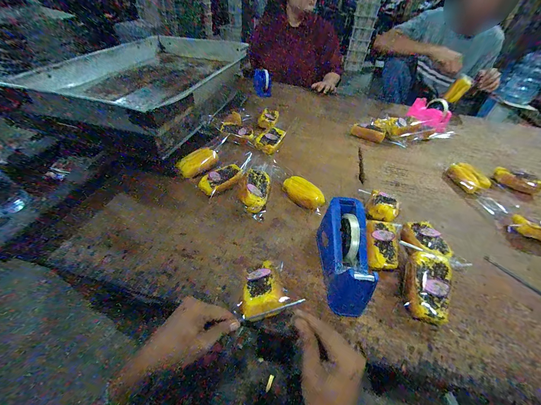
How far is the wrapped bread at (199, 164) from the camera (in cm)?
64.9
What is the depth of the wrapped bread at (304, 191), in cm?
59.1
